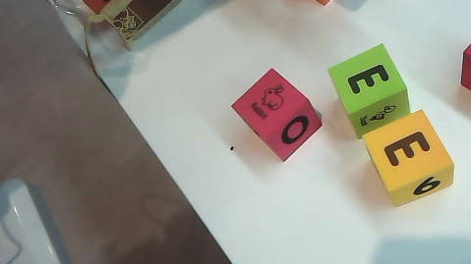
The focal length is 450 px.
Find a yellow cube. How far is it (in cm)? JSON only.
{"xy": [411, 158], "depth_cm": 32.5}
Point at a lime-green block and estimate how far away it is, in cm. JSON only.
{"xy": [372, 89], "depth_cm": 35.8}
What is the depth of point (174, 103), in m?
0.48
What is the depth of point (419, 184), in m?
0.33
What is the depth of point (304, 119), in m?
0.39
